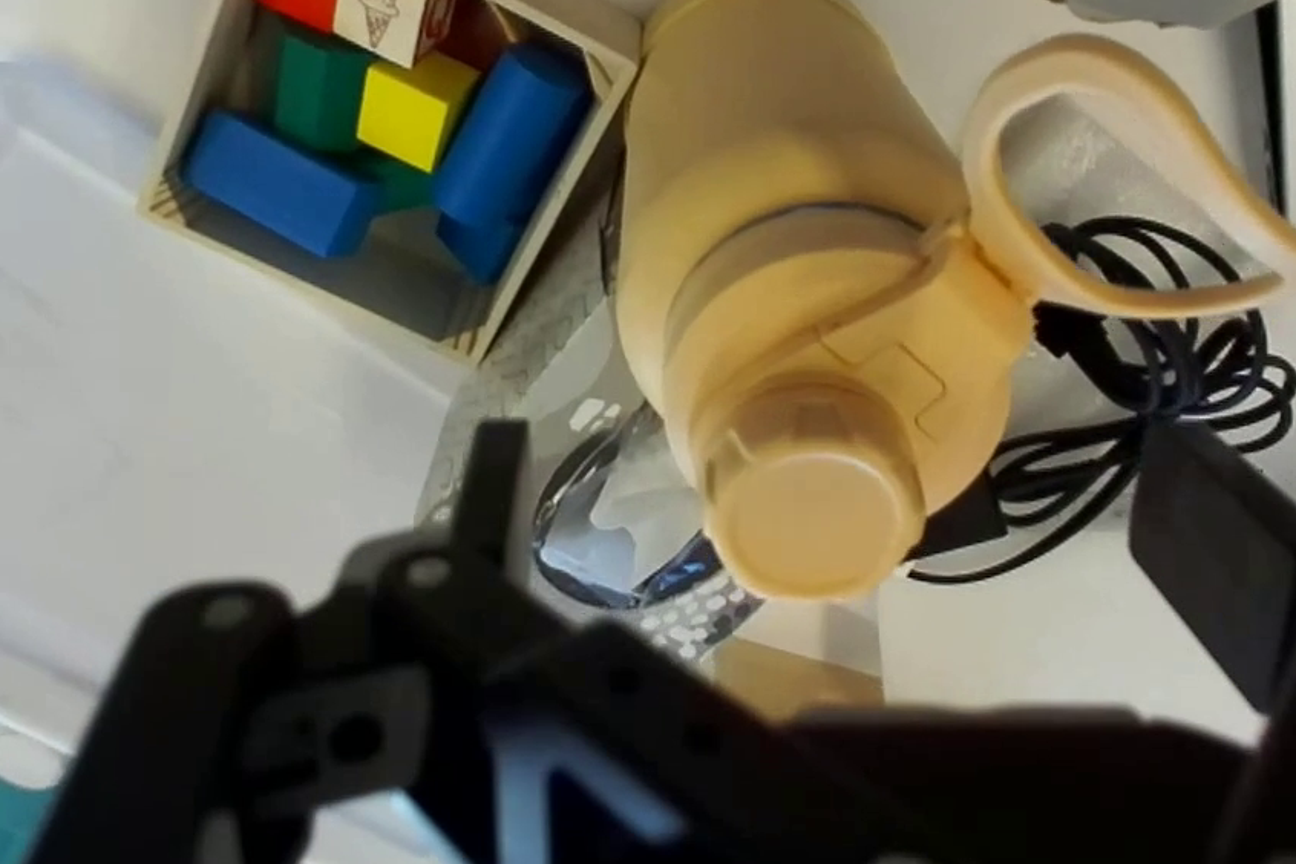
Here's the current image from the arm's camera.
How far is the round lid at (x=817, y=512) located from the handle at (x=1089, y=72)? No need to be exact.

roughly 9 cm

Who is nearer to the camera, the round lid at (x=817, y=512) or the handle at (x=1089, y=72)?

the handle

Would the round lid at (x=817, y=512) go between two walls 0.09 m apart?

yep

